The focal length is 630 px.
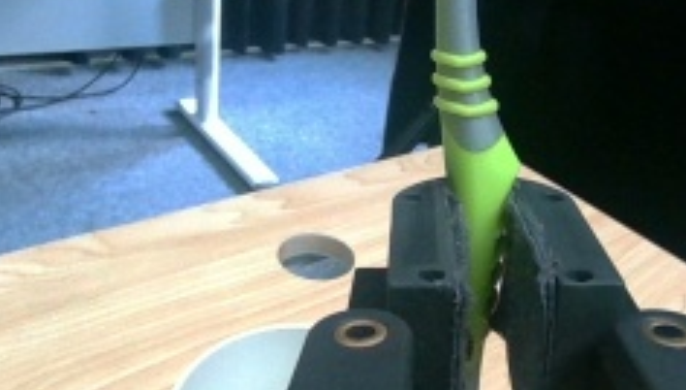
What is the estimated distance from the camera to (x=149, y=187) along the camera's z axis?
1557mm

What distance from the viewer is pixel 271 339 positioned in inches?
8.38

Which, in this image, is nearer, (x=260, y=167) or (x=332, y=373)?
(x=332, y=373)

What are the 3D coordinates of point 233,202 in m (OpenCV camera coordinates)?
(-0.075, 0.006, 0.459)

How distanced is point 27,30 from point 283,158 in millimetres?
651

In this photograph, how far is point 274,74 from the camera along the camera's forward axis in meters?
2.27

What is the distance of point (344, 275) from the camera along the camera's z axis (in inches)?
15.86

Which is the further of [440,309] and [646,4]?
[646,4]

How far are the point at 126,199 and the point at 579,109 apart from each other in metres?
1.04

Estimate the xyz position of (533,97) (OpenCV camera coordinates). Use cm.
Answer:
(44.8, -22.9, 144.8)

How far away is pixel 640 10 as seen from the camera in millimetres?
1203

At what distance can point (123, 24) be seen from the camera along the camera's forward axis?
161.3cm

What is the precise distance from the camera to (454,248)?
88 millimetres

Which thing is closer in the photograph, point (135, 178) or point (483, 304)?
point (483, 304)

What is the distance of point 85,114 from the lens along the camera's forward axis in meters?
1.82

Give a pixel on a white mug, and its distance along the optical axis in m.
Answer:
(239, 371), 0.212 m

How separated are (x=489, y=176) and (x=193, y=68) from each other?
86.76 inches

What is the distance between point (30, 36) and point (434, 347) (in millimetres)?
1663
